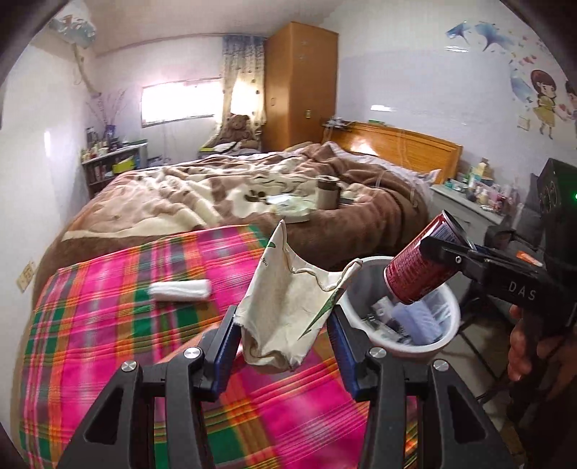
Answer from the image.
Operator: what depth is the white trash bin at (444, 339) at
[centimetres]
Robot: Around 25.8 cm.
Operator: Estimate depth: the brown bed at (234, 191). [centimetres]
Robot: Maybe 84.6 cm.
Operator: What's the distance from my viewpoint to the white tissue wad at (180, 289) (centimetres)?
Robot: The white tissue wad at (180, 289) sits about 31.1 cm away.
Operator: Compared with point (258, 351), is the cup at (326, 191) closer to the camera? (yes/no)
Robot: no
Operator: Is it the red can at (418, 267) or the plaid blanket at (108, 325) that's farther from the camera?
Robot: It's the plaid blanket.
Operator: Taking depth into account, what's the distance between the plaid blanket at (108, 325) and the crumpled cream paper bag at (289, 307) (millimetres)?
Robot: approx 324 mm
